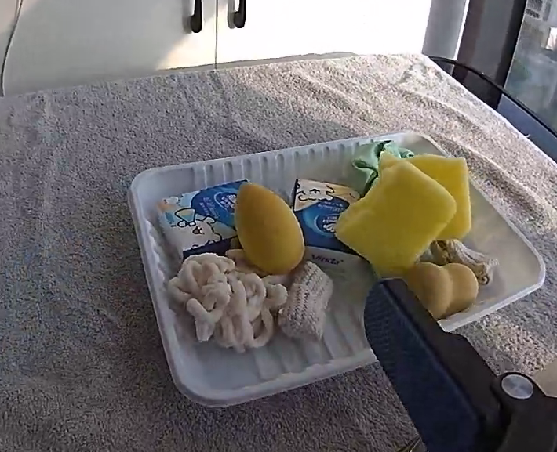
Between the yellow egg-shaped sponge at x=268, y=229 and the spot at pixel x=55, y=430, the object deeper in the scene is the yellow egg-shaped sponge at x=268, y=229.
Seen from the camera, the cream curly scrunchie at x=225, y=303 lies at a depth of 26.7 centimetres.
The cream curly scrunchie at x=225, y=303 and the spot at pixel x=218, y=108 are 27.7 centimetres apart.
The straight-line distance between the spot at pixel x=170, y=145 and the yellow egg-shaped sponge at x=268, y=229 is 18.1 centimetres.
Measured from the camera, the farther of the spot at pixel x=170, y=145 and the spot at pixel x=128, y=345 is the spot at pixel x=170, y=145.
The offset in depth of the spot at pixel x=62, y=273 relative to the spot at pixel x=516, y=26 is -43.3 centimetres.
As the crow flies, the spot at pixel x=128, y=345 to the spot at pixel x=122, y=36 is 43.0 centimetres.
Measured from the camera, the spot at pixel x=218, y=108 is 48.8 centimetres away.
